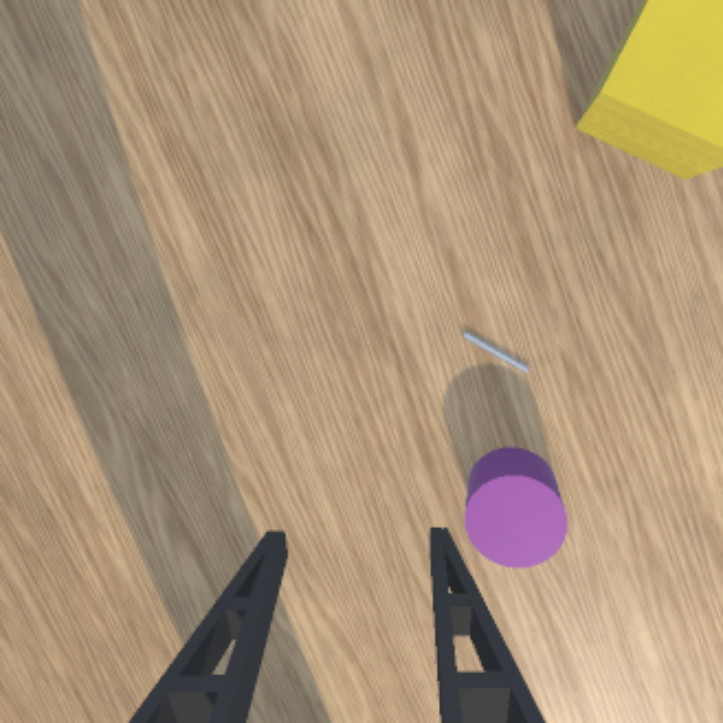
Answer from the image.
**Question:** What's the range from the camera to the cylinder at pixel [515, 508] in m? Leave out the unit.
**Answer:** 0.215

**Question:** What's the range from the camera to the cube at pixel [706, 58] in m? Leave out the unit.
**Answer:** 0.147

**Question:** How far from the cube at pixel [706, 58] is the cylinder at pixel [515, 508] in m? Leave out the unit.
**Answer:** 0.177

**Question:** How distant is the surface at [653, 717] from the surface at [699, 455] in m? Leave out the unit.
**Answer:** 0.144

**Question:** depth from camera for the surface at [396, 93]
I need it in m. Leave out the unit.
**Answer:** 0.220

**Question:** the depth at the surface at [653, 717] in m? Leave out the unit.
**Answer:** 0.253

